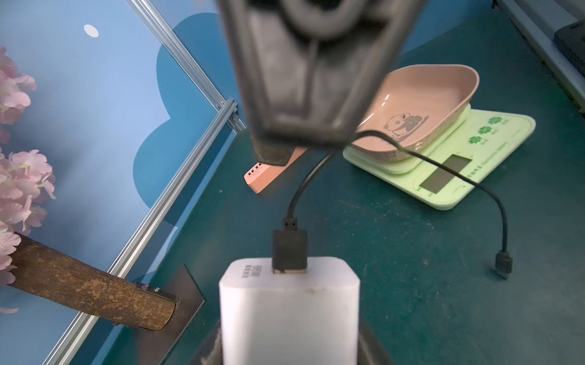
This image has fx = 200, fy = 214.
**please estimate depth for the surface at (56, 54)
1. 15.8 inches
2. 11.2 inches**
1

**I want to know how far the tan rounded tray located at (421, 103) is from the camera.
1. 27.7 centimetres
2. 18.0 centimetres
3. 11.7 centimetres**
1

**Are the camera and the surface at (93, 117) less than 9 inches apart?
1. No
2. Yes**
1

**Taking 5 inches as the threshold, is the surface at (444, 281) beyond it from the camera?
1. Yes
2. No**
1

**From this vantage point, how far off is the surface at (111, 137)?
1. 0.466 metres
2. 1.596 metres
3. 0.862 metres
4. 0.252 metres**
1

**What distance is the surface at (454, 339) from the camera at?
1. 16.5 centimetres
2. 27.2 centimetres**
1

